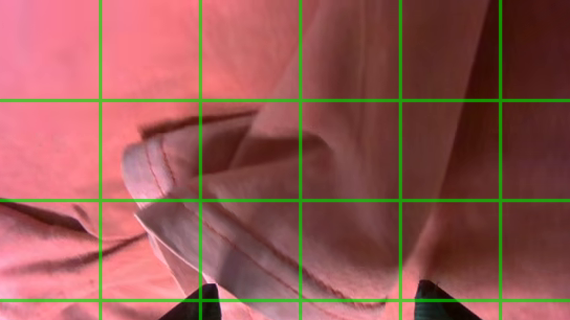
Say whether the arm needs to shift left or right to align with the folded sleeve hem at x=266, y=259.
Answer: In this image, the folded sleeve hem at x=266, y=259 sits on the gripper's left.
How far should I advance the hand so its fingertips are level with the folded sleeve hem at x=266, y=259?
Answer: Counting only the direction the gripper points, the folded sleeve hem at x=266, y=259 is ahead of the jaw tips by 0.3in.
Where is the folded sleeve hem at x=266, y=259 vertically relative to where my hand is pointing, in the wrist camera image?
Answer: Measured in the wrist cam image, the folded sleeve hem at x=266, y=259's vertical distance from the end effector's aim line is 0.4in up.
